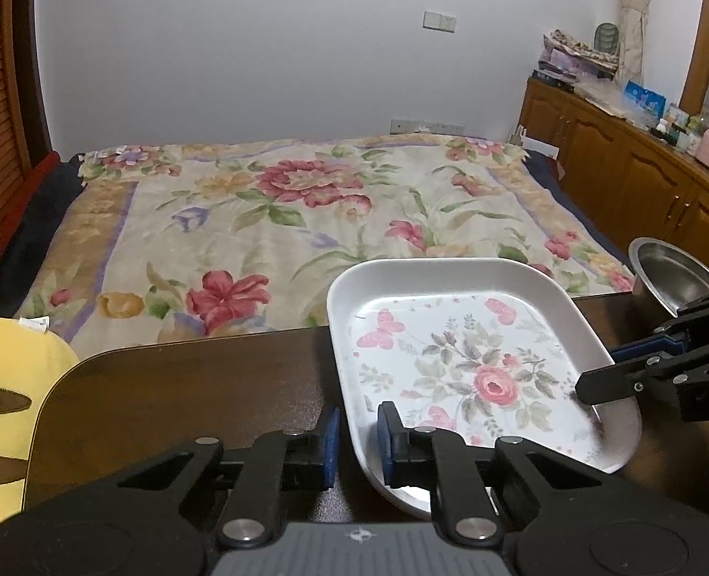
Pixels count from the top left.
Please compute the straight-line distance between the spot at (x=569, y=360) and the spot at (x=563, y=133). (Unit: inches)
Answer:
about 75.1 in
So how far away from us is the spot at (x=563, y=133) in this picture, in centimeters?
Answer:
about 165.9 cm
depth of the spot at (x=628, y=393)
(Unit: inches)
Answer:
about 6.0 in
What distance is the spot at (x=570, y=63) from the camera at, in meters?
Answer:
about 1.544 m
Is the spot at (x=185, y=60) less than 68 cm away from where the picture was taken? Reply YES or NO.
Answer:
NO
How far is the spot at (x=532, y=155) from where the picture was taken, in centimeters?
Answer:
about 122.0 cm
